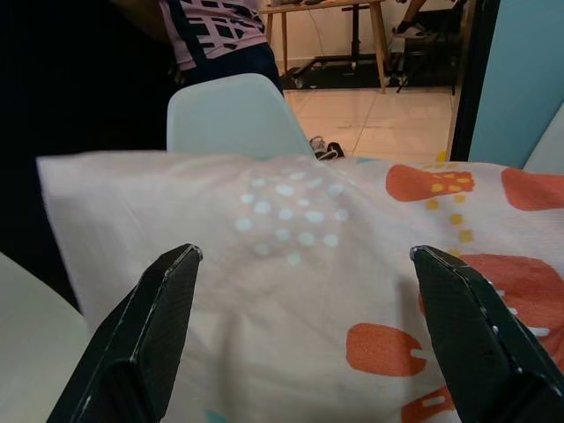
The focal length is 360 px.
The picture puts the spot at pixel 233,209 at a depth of 154 millimetres.
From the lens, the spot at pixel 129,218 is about 153 millimetres away.
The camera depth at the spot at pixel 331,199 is 150 millimetres.
